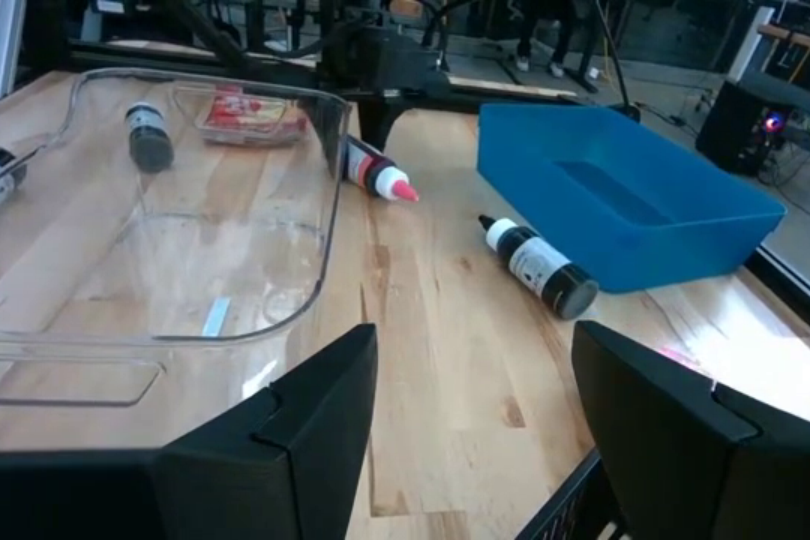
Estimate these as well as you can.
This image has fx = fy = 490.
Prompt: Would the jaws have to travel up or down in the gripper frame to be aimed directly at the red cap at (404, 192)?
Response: To aim directly at the red cap at (404, 192), the end effector must shift, in its own frame, down.

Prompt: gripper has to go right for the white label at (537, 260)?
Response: Yes

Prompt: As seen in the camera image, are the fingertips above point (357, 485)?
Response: Yes.

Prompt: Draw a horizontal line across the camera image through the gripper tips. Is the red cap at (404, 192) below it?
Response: No.

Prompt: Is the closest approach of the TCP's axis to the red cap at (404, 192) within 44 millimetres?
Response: No

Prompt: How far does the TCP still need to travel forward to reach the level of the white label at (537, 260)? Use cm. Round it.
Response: 24 centimetres ahead.

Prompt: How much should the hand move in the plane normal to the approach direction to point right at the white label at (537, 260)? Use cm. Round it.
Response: The gripper should go 6 centimetres to the right and 7 centimetres down.

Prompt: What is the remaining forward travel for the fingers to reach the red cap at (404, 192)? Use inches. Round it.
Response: Approx. 13 inches.

